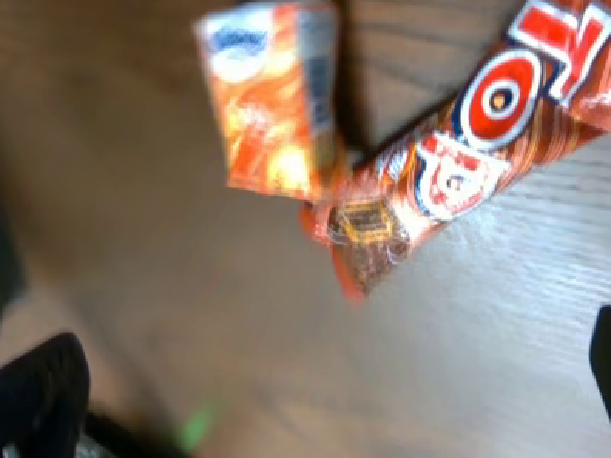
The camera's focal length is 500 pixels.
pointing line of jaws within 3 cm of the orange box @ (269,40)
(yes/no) no
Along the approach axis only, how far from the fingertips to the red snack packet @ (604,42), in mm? Around 64 mm forward.
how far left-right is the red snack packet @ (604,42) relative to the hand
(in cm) Should be 7.4 cm to the right.
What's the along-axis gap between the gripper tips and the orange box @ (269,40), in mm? 112 mm in the pointing direction.
